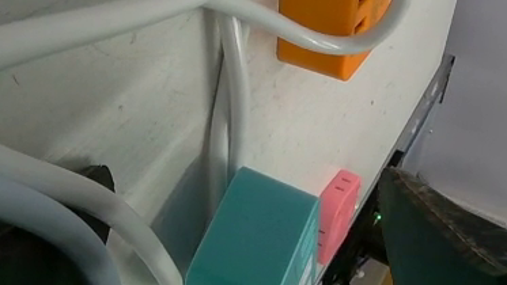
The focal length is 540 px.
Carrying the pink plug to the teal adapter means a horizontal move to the left in the frame.
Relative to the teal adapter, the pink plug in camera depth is farther.
